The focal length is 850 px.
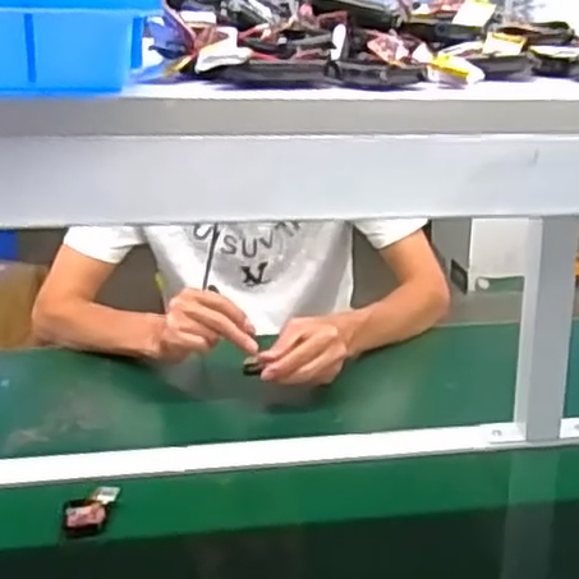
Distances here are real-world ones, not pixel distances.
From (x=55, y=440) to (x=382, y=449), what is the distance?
1.106 ft

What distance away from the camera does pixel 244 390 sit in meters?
1.170

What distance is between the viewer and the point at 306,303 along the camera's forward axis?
126.0 cm

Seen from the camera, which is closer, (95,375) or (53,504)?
(53,504)

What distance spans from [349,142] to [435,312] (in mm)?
812

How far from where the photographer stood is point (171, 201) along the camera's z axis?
14.75 inches

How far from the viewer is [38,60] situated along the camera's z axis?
1.101 feet

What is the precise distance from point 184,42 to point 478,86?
14.2cm

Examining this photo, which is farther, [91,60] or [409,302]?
[409,302]

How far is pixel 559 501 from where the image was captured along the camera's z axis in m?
0.895

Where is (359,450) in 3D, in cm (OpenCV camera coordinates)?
(7.5, 16.8, 90.3)

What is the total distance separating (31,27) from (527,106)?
22.6cm

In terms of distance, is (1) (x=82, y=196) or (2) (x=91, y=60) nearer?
(2) (x=91, y=60)

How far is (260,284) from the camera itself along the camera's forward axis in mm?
1227

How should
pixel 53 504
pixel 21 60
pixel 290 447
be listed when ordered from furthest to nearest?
pixel 290 447 > pixel 53 504 > pixel 21 60

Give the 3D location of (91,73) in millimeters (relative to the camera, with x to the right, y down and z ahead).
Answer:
(-80, -87, 342)

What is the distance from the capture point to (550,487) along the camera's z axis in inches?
35.20

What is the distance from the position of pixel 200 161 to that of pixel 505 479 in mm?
672

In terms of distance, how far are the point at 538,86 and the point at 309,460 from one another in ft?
1.901

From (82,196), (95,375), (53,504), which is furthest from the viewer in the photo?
(95,375)

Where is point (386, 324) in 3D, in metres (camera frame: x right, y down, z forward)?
(0.124, 0.043, 1.075)

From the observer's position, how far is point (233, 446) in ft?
2.936

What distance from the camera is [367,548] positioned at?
113.8 cm
